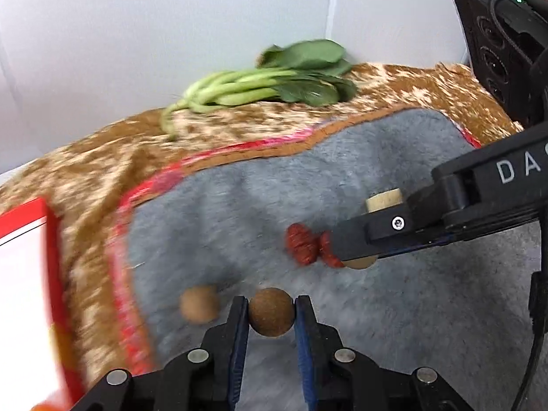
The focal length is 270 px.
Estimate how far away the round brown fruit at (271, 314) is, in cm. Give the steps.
Actual span ~ 2.1 cm
Opposite edges: (271, 287), (271, 336)
Apparent span = 336 - 287 = 49 px
Distance = focal length * actual span / apparent span = 270 * 2.1 / 49 = 11.6 cm
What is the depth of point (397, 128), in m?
0.255
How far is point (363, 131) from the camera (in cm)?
24.0
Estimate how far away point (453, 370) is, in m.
0.129
